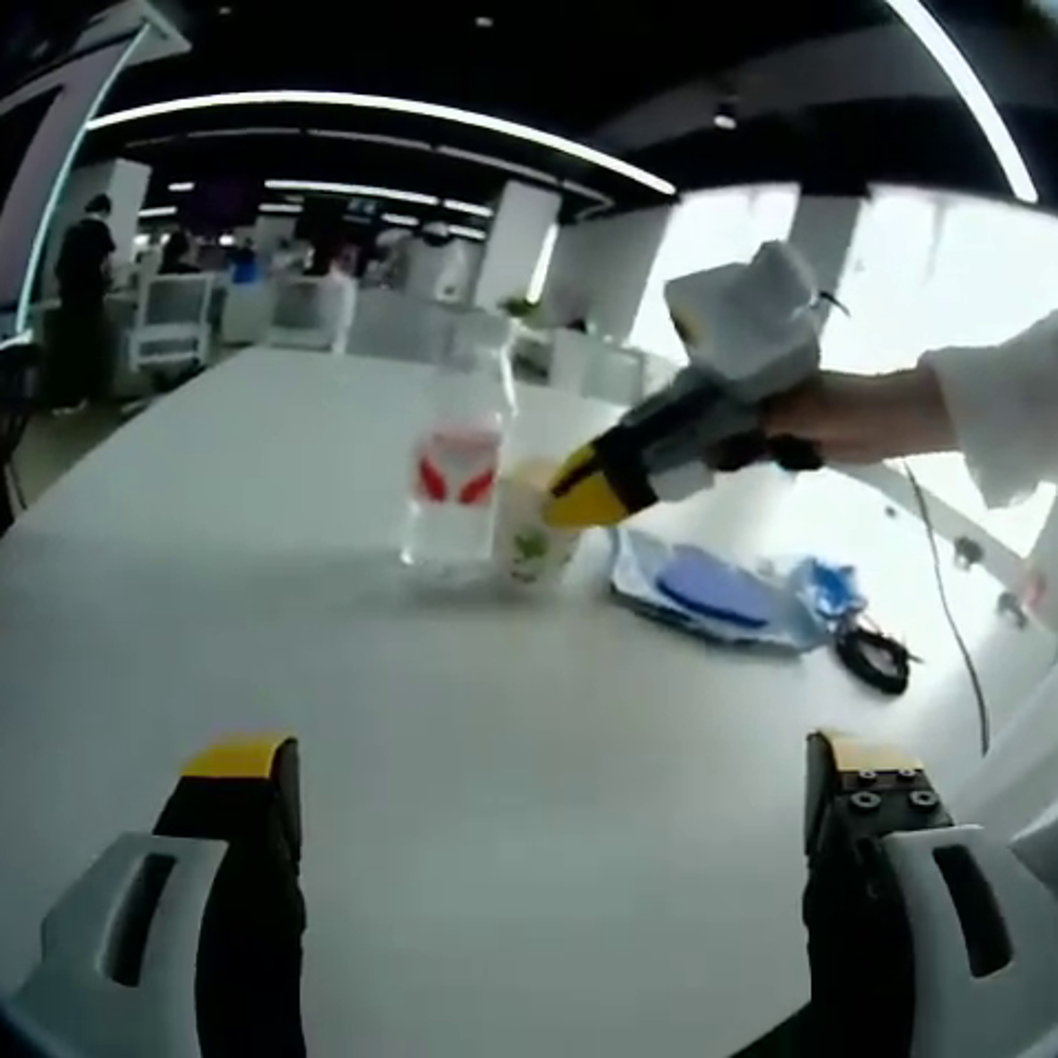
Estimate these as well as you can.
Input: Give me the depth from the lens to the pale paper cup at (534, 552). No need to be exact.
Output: 30 centimeters.
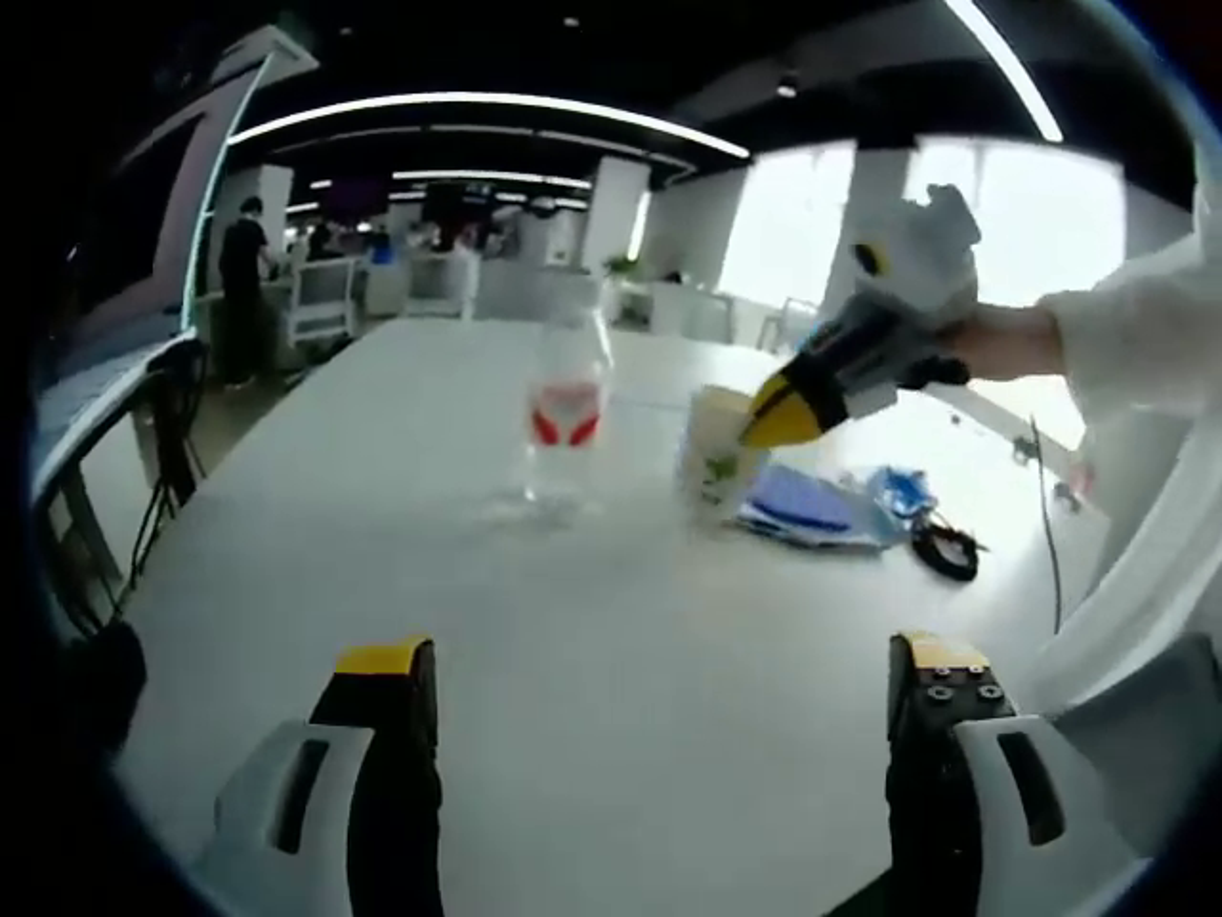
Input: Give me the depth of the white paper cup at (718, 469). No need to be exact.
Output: 26 centimeters.
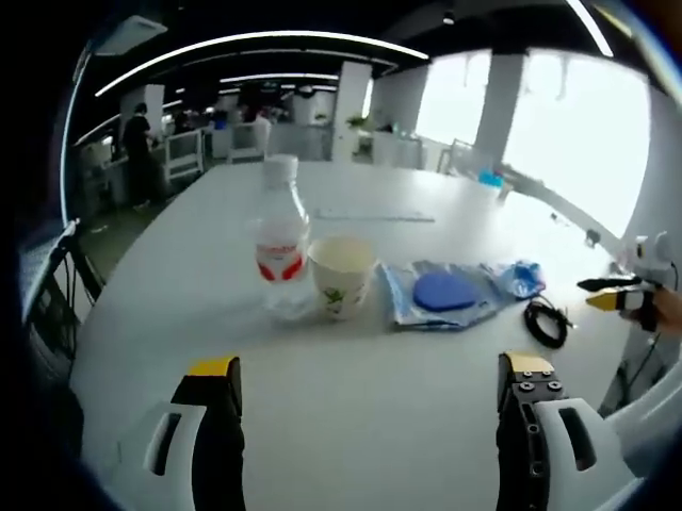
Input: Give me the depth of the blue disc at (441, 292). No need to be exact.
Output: 31 centimeters.
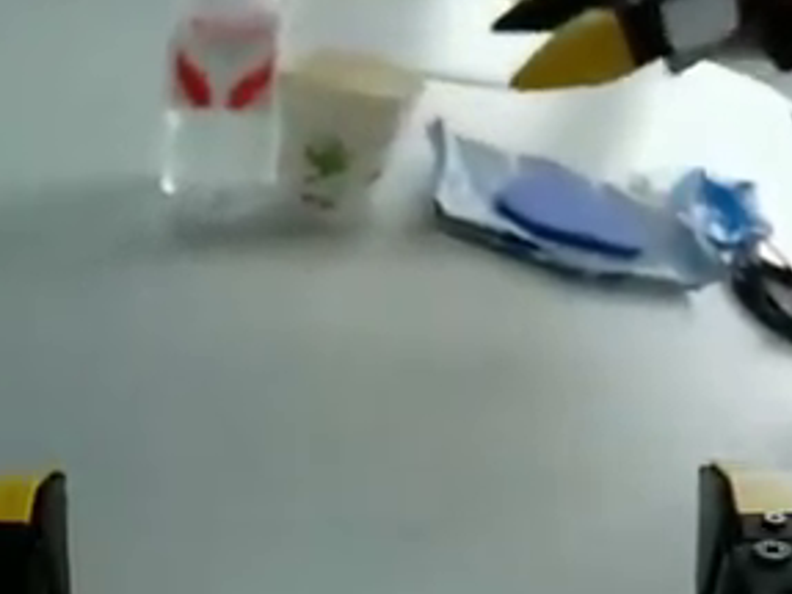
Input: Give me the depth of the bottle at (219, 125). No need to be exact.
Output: 26 centimeters.
